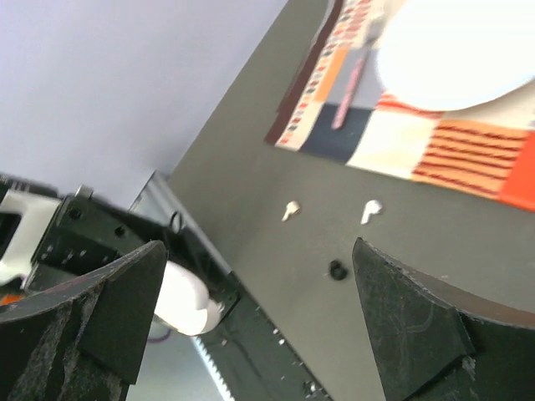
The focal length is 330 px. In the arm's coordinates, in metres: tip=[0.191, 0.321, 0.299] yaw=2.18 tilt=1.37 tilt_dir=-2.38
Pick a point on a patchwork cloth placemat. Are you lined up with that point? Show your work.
Patchwork cloth placemat: pixel (476, 150)
Spot straight below the gripper: (411, 313)
Gap right in the image: about 0.103 m
Gap up in the image: about 0.166 m
Image right, in the arm's axes = (cos(yaw), sin(yaw)) = (cos(2.18), sin(2.18)) = (-0.572, 0.820)
Image up, in the arm's axes = (-sin(yaw), cos(yaw)) = (-0.820, -0.572)
Move = gap right * image right + gap up * image up = 0.103 * (-0.572, 0.820) + 0.166 * (-0.820, -0.572) = (-0.195, -0.010) m
Goal = tip + move = (0.191, 0.321) + (-0.195, -0.010) = (-0.004, 0.311) m
Length of the move = sqrt((-0.195)^2 + (-0.010)^2) = 0.195 m
Lined up (within 0.02 m)? 0.195 >= 0.02, so no
